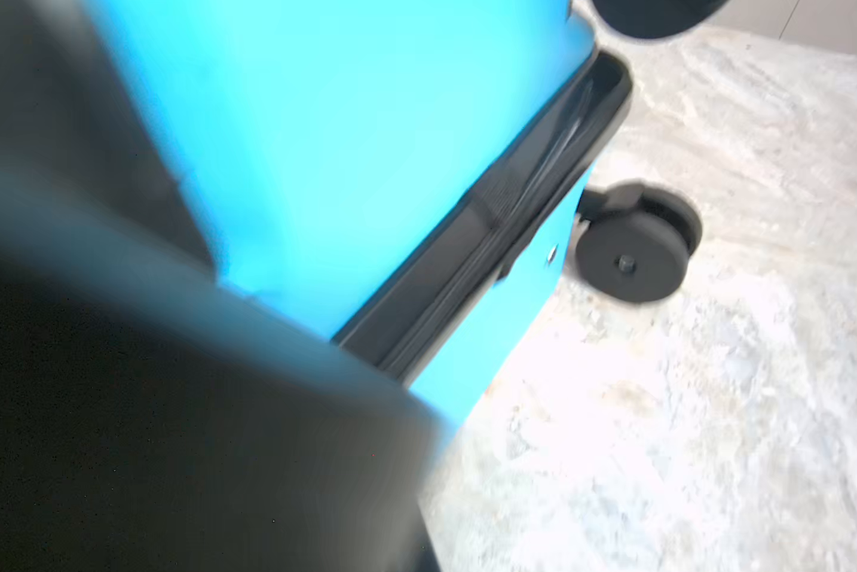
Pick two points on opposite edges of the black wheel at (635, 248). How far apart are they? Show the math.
Real size ≈ 5.0 cm
Opposite edges: (614, 296), (651, 215)
Size in the image = √((651 - 614)² + (296 - 215)²) = 89 px
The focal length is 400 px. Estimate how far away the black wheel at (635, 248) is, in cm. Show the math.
Distance = focal length · real size / size in the image = 400 · 5.0 / 89 = 22.5 cm
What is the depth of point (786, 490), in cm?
17.7
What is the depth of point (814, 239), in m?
0.261
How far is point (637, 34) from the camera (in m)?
0.128
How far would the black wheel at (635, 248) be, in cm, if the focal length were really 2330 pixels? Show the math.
Distance = focal length · real size / size in the image = 2330 · 5.0 / 89 = 130.9 cm
